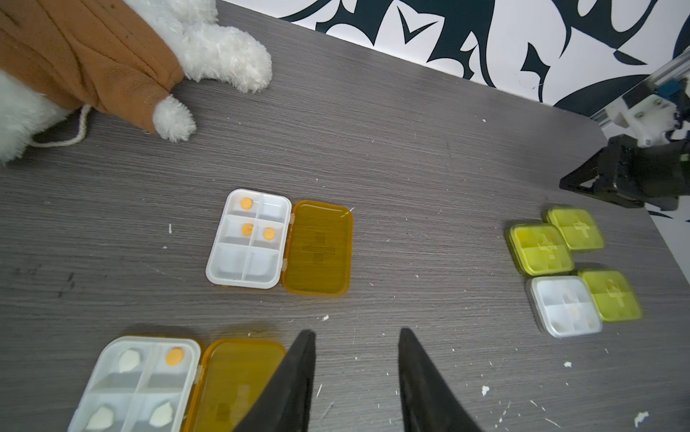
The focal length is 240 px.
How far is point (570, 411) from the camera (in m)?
0.283
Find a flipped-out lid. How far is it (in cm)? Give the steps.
Position in the image: (320, 237)
Edges: (313, 294), (325, 203)
Apparent size = √((325 − 313)² + (294 − 203)²) = 92 px
Actual size ≈ 9.9 cm
Distance from the camera = focal length × actual size / apparent size = 240 × 9.9 / 92 = 25.8 cm
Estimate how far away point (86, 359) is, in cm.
18.5
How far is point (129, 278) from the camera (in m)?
0.213
